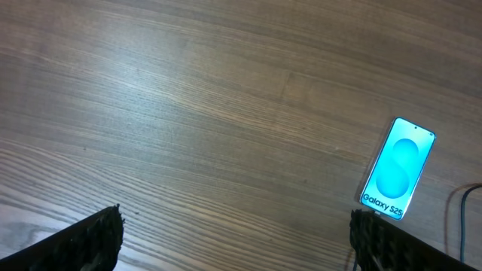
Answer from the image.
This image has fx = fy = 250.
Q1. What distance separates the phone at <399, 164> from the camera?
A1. about 372 millimetres

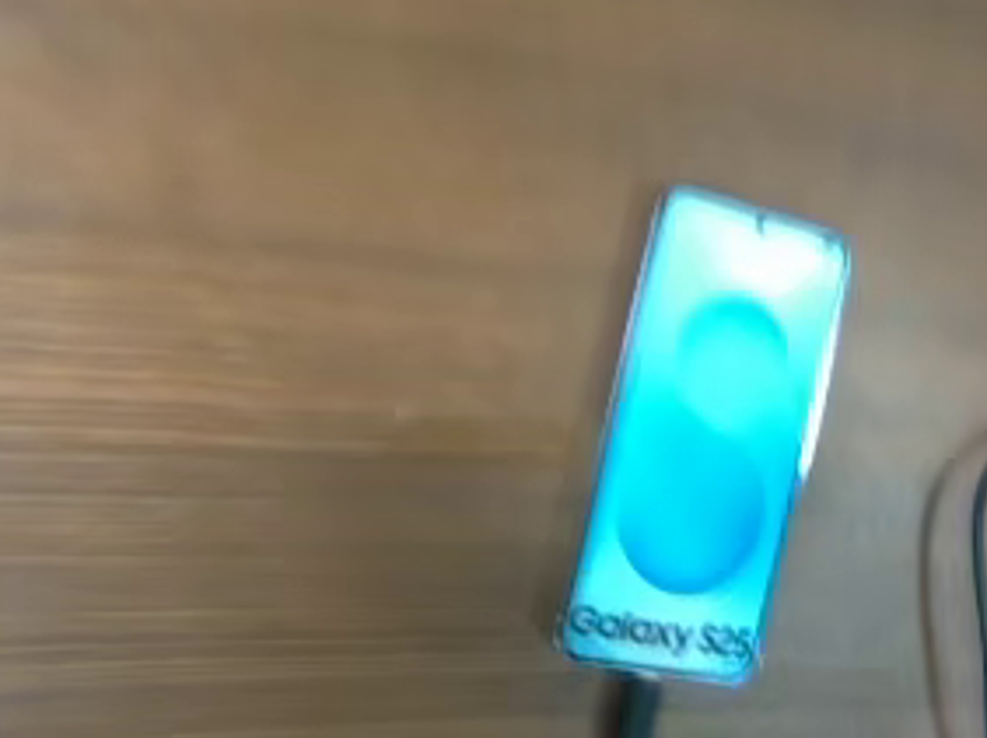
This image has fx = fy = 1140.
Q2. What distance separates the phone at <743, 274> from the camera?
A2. about 351 millimetres

